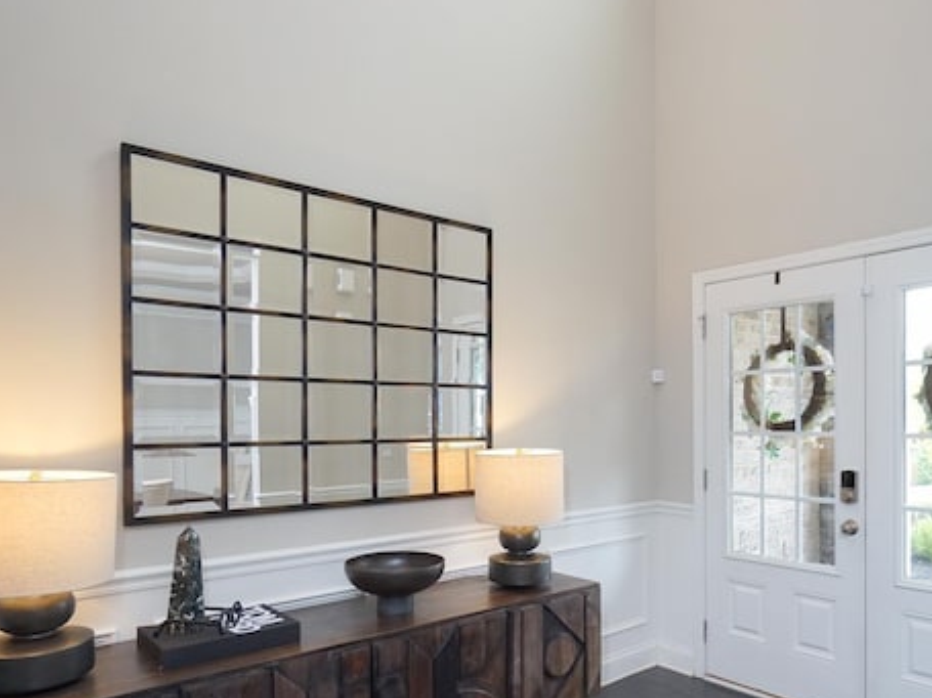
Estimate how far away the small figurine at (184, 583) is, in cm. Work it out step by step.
Opposite edges: (192, 527), (179, 629)
Physical span ≈ 31.2 cm
Span in pixels = √((192 - 179)² + (629 - 527)²) = 103 px
Focal length ≈ 690 px
Depth = focal length × physical span / span in pixels = 690 × 31.2 / 103 = 209.0 cm
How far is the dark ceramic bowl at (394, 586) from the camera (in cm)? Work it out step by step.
Opposite edges: (343, 570), (444, 570)
Physical span ≈ 35.8 cm
Span in pixels = 444 - 343 = 101 px
Depth = focal length × physical span / span in pixels = 690 × 35.8 / 101 = 244.6 cm
